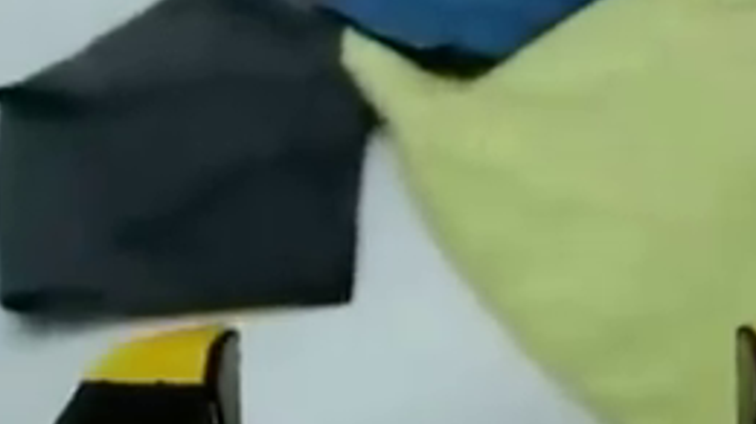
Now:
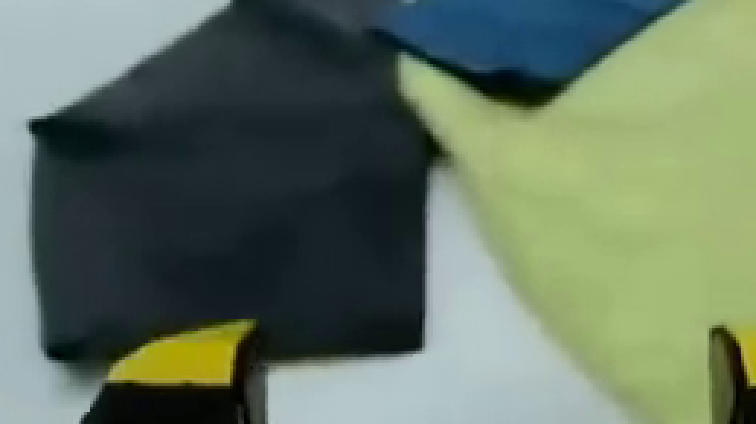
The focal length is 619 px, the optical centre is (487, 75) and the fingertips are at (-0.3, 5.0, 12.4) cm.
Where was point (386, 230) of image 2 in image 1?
[323, 193]
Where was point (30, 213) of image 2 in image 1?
out of view
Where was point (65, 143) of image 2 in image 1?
[29, 109]
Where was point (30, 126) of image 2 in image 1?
out of view
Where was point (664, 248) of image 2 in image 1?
[591, 217]
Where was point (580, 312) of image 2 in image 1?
[508, 276]
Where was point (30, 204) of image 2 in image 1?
out of view
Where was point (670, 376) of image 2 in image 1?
[590, 335]
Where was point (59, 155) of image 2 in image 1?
[23, 119]
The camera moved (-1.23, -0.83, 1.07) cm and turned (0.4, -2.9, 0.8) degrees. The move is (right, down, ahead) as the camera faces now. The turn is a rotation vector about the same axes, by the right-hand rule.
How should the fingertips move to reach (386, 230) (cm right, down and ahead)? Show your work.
Same point in image 1: (323, 193)
Lens distortion: small
With the camera's turn undone = (323, 193) rotated by (-0.4, 2.9, -0.8) degrees = (358, 198)
Disparity in y = 198 - 230 = -32 px
Pixels from centre = 198 - 75 = 123 px
Depth = (focal length * move down - pixels from centre * move ahead) / disparity = (619 * (-0.83) - 123 * 1.07) / (-32) = (-513.77 - 131.61) / (-32) = -645.38 / (-32) = 20.2 cm
Right of the camera: about -3.4 cm
Down from the camera: about 5.2 cm
From the fingertips = (right, down, depth) - fingertips = (-3.4, 5.2, 20.2) - (-0.3, 5.0, 12.4) = (-3.1, 0.2, 7.8) cm
If I closed now, would that point be between the fingertips? no
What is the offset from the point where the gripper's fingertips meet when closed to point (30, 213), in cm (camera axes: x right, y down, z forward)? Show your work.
Same point in image 1: out of view, so can't triangulate
Estimated depth: about 18.8 cm
Right of the camera: about -17.8 cm
Down from the camera: about 5.4 cm
From the fingertips = (right, down, depth) - fingertips = (-17.8, 5.4, 18.8) - (-0.3, 5.0, 12.4) = (-17.5, 0.4, 6.4) cm
If I closed now, would that point be between the fingertips? no
